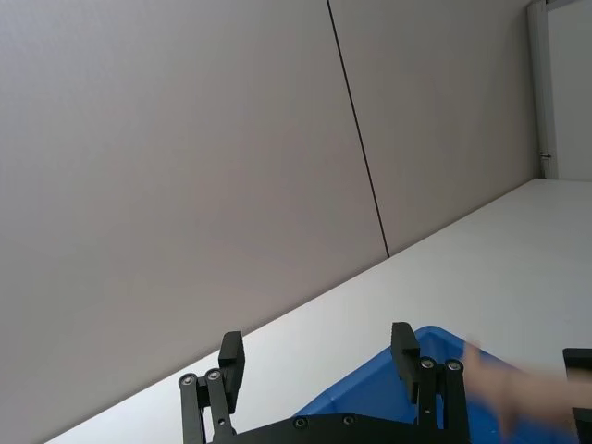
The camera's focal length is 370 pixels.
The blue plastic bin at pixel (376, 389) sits 31.3 centimeters from the camera.
